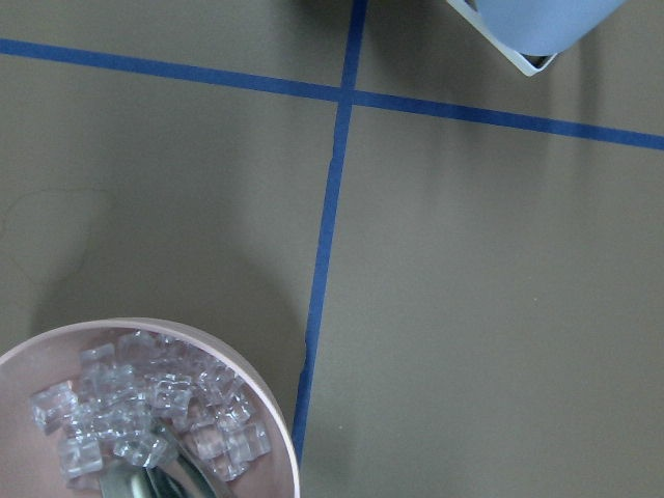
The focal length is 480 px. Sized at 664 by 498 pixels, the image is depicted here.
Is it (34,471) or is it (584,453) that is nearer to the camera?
(34,471)

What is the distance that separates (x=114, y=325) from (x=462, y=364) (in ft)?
0.811

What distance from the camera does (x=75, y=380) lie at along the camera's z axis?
31.7cm

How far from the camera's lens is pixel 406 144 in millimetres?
347

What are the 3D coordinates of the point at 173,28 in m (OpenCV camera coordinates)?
(-0.110, -0.152, 0.332)

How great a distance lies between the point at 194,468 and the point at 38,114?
0.268 metres

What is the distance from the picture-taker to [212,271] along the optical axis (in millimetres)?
351

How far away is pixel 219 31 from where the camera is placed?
333 millimetres

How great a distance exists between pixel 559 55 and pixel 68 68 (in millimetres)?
347

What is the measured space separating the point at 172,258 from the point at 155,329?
0.096 metres

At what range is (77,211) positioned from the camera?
1.123ft

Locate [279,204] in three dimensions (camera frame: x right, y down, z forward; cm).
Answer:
(-3.9, -3.1, 34.8)

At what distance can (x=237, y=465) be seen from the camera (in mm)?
335

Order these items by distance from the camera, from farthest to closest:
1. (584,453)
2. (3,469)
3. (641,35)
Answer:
(584,453) > (641,35) > (3,469)

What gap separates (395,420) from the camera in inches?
14.58

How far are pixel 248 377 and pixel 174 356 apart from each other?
0.087m

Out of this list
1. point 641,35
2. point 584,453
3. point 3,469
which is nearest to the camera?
point 3,469

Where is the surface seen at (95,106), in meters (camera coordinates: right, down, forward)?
(-0.166, -0.099, 0.335)

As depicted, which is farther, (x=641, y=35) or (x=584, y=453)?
(x=584, y=453)

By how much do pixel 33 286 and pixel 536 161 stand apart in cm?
37.8

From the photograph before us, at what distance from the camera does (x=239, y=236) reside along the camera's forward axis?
350 millimetres

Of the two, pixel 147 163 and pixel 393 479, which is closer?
pixel 147 163

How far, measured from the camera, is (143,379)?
12.56 inches
